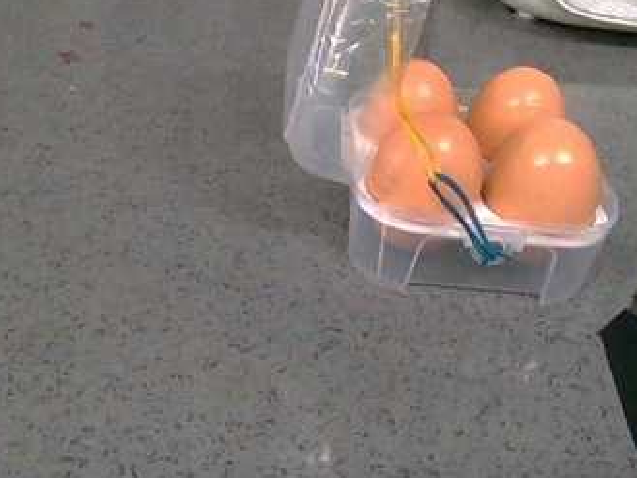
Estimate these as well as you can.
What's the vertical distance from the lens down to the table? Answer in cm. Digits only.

19.6

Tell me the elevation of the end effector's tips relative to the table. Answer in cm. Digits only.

12.5

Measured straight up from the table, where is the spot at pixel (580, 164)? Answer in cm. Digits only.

5.5

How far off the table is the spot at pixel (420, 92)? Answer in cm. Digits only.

5.8

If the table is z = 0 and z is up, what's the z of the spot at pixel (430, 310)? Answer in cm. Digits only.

0.0

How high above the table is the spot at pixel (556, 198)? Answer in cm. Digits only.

4.4

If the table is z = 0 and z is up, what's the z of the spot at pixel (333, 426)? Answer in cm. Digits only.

0.0

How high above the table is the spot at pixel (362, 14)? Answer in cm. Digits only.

11.0

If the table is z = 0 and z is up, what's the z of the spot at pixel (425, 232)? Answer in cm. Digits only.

3.0

